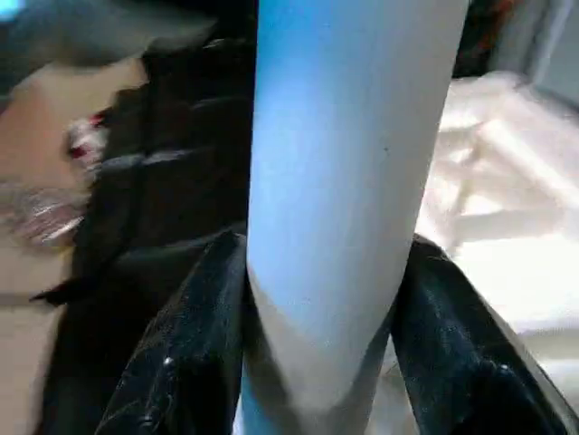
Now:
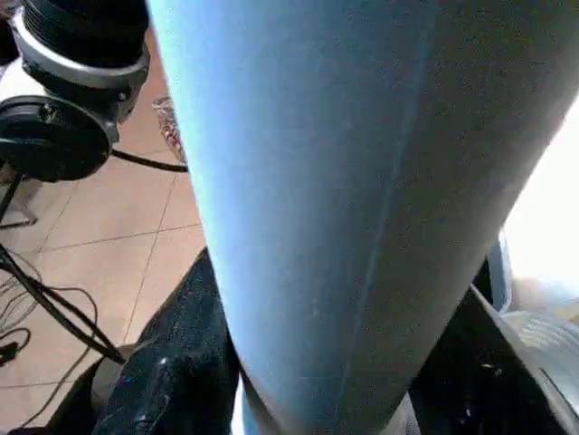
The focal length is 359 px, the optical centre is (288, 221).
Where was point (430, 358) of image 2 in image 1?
on the gripper
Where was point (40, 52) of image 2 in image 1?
out of view
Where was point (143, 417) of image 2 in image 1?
on the gripper
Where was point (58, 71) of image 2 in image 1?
out of view
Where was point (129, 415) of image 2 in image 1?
on the gripper
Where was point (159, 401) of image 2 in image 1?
on the gripper
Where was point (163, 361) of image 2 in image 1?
on the gripper
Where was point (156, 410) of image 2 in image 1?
on the gripper
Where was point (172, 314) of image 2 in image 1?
on the gripper
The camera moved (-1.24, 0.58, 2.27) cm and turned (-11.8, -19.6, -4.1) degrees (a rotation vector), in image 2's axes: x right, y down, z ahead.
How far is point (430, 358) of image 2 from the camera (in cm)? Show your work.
Match in image 1: it moves with the camera, so can't triangulate
Depth by eye ≈ 7.5 cm
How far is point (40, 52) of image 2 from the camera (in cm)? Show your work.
Match in image 1: out of view, so can't triangulate
Depth by eye ≈ 20.4 cm
